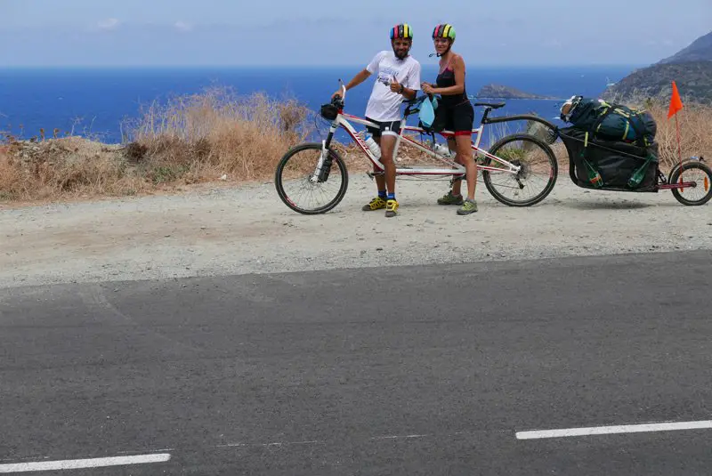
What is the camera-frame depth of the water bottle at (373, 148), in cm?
1034.4
